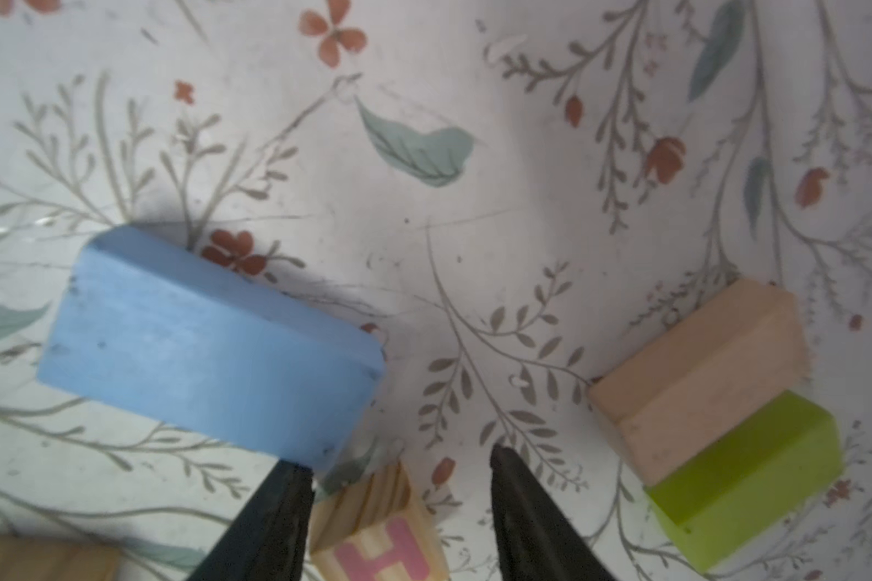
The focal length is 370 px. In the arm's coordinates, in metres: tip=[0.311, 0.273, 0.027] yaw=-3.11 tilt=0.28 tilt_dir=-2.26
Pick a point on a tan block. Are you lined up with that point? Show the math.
Tan block: at (699, 378)
Where the gripper would land: (390, 437)
Offset right in the picture ≈ 0.083 m
Offset up in the picture ≈ 0.017 m
Picture right, in the arm's axes = (cos(yaw), sin(yaw)) = (cos(-3.11), sin(-3.11)) = (-1.000, -0.032)
Picture up, in the arm's axes = (-sin(yaw), cos(yaw)) = (0.032, -1.000)
Move = offset right · picture right + offset up · picture up = 0.083 · (-1.000, -0.032) + 0.017 · (0.032, -1.000) = (-0.082, -0.020) m
Goal = tip + move = (0.311, 0.273) + (-0.082, -0.020) = (0.229, 0.253) m
Distance to move = √((-0.082)² + (-0.020)²) = 0.084 m
Lined up (within 0.02 m)? 0.084 ≥ 0.02, so no
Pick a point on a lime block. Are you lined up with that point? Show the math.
Lime block: at (746, 479)
Where the gripper would land: (390, 437)
Offset right in the picture ≈ 0.111 m
Offset up in the picture ≈ -0.021 m
Picture right, in the arm's axes = (cos(yaw), sin(yaw)) = (cos(-3.11), sin(-3.11)) = (-1.000, -0.032)
Picture up, in the arm's axes = (-sin(yaw), cos(yaw)) = (0.032, -1.000)
Move = offset right · picture right + offset up · picture up = 0.111 · (-1.000, -0.032) + (-0.021) · (0.032, -1.000) = (-0.112, 0.017) m
Goal = tip + move = (0.311, 0.273) + (-0.112, 0.017) = (0.199, 0.290) m
Distance to move = √((-0.112)² + 0.017²) = 0.113 m
Lined up (within 0.02 m)? 0.113 ≥ 0.02, so no
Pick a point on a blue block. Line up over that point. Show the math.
Blue block: at (208, 349)
Where the gripper would land: (390, 437)
Offset right in the picture ≈ -0.039 m
Offset up in the picture ≈ 0.038 m
Picture right, in the arm's axes = (cos(yaw), sin(yaw)) = (cos(-3.11), sin(-3.11)) = (-1.000, -0.032)
Picture up, in the arm's axes = (-sin(yaw), cos(yaw)) = (0.032, -1.000)
Move = offset right · picture right + offset up · picture up = -0.039 · (-1.000, -0.032) + 0.038 · (0.032, -1.000) = (0.040, -0.037) m
Goal = tip + move = (0.311, 0.273) + (0.040, -0.037) = (0.351, 0.236) m
Distance to move = √(0.040² + (-0.037)²) = 0.054 m
Lined up to begin with (within 0.02 m)? 0.054 ≥ 0.02, so no
